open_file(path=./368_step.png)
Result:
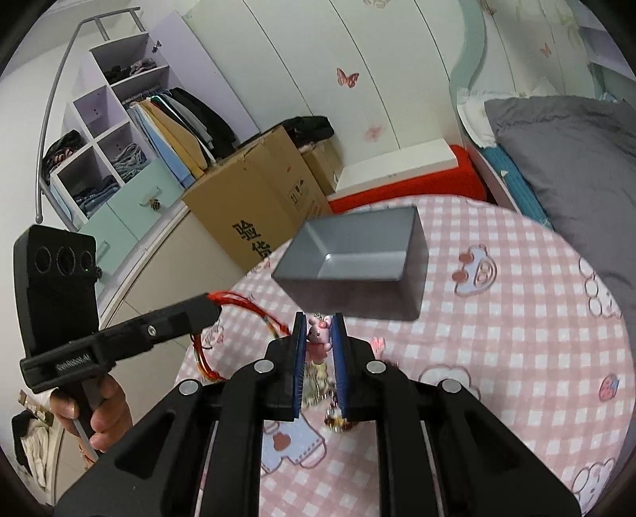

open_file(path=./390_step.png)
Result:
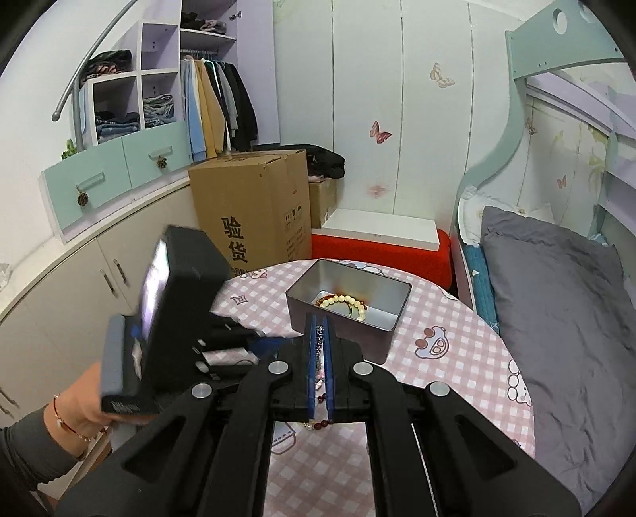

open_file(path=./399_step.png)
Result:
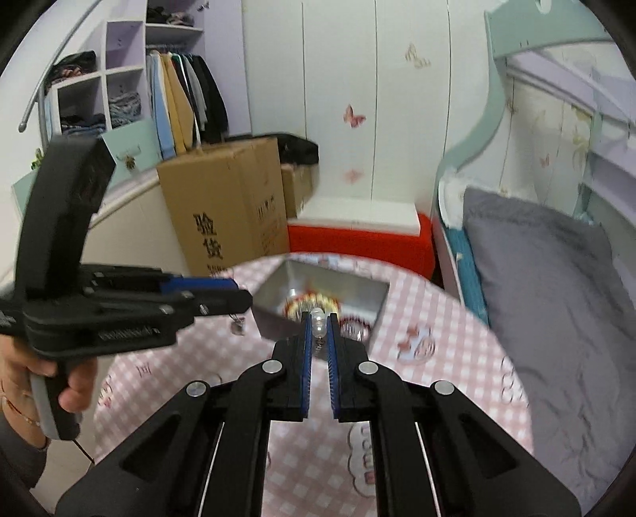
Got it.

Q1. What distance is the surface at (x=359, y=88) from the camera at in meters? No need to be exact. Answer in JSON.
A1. {"answer_m": 1.05}

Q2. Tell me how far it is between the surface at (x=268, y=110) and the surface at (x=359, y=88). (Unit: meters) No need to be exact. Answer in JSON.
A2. {"answer_m": 0.54}

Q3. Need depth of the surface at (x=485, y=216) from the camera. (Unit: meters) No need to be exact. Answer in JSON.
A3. {"answer_m": 0.91}

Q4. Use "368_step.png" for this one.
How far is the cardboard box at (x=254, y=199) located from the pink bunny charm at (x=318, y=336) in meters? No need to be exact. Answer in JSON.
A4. {"answer_m": 0.80}

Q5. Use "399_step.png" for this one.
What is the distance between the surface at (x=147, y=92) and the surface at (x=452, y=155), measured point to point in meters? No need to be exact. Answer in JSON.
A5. {"answer_m": 1.57}

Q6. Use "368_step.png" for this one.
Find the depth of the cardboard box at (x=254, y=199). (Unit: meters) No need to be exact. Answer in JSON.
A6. {"answer_m": 0.85}

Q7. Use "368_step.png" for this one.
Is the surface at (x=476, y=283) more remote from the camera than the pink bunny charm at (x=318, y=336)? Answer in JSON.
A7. {"answer": true}

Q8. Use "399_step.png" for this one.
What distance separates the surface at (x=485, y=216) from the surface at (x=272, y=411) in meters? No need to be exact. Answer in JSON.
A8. {"answer_m": 1.17}

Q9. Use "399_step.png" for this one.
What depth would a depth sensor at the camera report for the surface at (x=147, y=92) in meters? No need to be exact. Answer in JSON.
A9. {"answer_m": 0.73}

